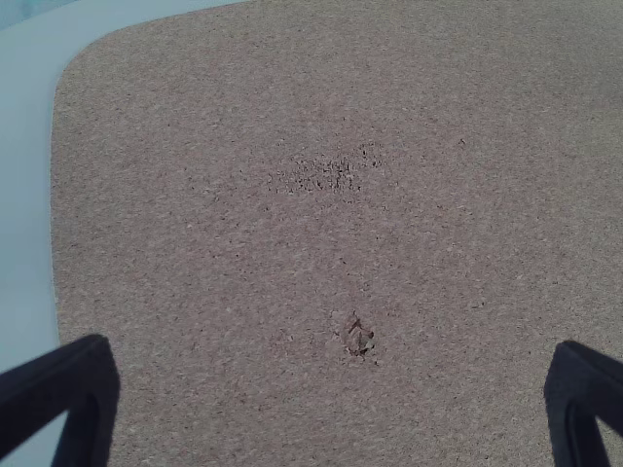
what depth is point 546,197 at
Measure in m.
Depth: 0.233 m.
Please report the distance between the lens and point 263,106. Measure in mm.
Roughly 238 mm from the viewpoint.
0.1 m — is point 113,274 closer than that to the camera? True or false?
False.
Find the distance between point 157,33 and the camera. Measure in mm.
Looks like 253 mm.
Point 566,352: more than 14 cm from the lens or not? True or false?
False.
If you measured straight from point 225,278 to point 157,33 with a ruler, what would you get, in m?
It's about 0.144 m.
